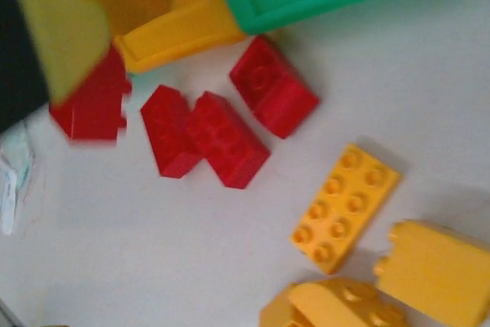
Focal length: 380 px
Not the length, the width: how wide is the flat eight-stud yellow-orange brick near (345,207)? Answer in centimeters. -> About 3.1 centimeters.
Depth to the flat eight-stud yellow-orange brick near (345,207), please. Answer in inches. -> About 7.4 inches.
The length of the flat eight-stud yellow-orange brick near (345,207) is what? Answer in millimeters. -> About 61 millimeters.
